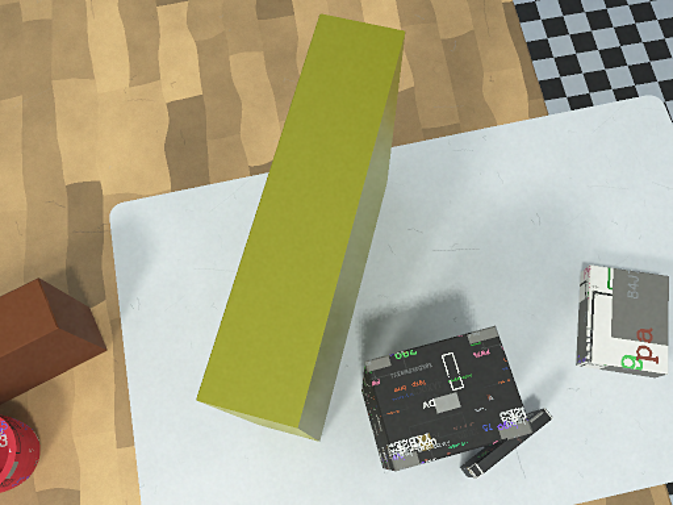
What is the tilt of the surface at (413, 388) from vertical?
About 90°.
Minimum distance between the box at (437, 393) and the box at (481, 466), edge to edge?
About 0.005 m.
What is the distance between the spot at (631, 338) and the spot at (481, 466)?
About 0.129 m.
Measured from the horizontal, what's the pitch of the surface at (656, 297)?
About 0°.
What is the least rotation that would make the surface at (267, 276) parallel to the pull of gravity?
About 90°.
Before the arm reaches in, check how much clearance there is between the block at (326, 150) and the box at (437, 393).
About 0.018 m.
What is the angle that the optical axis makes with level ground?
About 72°.
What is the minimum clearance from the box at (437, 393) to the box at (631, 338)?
About 0.077 m.
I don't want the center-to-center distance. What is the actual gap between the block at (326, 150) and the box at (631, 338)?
About 0.143 m.
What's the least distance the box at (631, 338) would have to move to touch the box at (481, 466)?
About 0.044 m.
